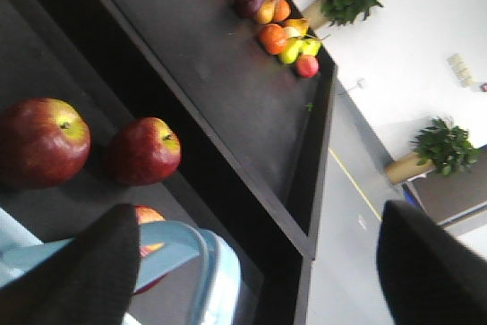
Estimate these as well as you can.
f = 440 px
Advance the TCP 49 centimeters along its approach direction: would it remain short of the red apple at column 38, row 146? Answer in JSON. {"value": false}
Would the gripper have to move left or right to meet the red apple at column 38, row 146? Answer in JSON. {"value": "left"}
